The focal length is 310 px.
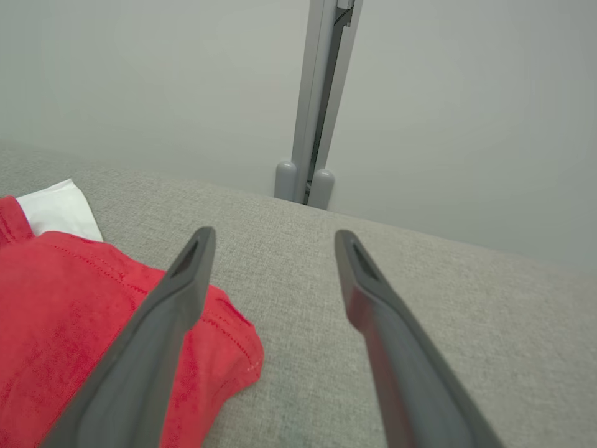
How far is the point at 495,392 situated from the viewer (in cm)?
17.2

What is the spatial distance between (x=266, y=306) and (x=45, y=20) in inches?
25.43

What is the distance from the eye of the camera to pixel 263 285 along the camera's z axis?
0.20 m

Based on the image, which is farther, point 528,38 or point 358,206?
point 358,206

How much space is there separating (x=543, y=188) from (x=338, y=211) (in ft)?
1.06

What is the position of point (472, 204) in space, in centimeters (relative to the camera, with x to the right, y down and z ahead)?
(29.1, -3.3, 52.4)

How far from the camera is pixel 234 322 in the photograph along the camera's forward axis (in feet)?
0.51

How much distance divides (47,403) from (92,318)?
0.04m

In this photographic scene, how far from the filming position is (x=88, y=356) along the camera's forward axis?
0.13m

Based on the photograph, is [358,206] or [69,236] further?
[358,206]

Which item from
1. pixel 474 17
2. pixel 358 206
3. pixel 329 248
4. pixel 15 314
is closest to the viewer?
pixel 15 314

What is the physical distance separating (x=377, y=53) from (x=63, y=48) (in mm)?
545

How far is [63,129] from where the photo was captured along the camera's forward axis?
618mm

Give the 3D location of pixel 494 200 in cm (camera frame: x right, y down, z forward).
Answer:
(31.9, -3.9, 51.0)

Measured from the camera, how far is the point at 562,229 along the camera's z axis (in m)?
0.51

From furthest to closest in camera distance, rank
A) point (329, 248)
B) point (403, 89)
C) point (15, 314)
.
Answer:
point (403, 89) → point (329, 248) → point (15, 314)

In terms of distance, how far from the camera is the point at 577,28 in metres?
0.35

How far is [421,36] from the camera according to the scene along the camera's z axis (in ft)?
1.27

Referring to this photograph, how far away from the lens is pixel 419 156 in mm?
492

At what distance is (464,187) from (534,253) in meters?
0.19

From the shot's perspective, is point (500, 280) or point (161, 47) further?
point (161, 47)

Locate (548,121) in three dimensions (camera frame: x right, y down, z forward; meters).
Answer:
(0.338, -0.139, 0.417)

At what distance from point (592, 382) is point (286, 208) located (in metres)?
0.24
